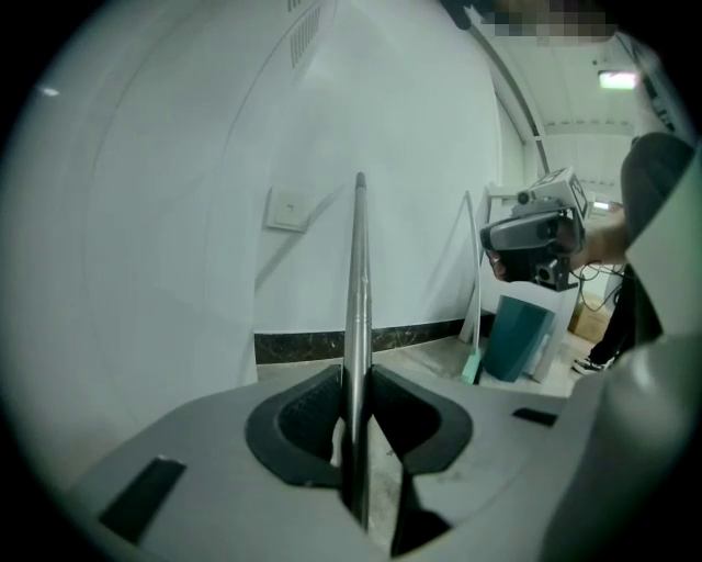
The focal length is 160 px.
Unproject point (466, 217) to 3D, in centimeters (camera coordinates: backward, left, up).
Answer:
(-59.0, -47.7, 26.7)

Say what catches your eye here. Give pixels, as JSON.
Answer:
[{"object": "pole", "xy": [359, 287]}]

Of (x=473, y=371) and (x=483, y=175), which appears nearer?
(x=473, y=371)

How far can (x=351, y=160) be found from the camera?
347 millimetres

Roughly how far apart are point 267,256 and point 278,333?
0.618 feet

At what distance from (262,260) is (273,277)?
0.141 feet

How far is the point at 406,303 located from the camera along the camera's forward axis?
54.0 centimetres

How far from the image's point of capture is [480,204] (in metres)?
0.627

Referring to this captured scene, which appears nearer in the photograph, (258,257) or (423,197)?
(258,257)

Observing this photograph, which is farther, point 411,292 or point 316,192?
point 411,292

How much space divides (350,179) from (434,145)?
0.372 meters

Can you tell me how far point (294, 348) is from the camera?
407mm

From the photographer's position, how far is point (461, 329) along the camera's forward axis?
77.7 cm

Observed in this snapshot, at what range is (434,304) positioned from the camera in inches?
24.23

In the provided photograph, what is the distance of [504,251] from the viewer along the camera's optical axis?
155 mm

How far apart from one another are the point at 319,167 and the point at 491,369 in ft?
2.691

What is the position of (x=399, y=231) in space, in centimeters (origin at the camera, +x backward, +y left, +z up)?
(-45.8, -13.6, 14.6)

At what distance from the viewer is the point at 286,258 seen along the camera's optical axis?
346 millimetres
